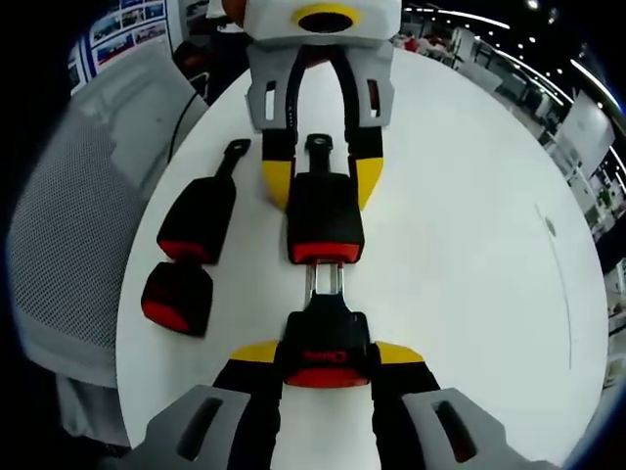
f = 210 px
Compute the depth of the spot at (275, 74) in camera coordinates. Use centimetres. The spot at (275, 74) sits about 10.0 centimetres away.
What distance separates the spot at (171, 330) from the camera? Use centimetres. Close to 12.6 centimetres.
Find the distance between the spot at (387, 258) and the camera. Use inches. About 6.4 inches.
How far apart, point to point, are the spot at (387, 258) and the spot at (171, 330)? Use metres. About 0.189 metres apart.
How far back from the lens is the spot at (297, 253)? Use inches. Around 5.6 inches.
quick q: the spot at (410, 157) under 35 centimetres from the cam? yes
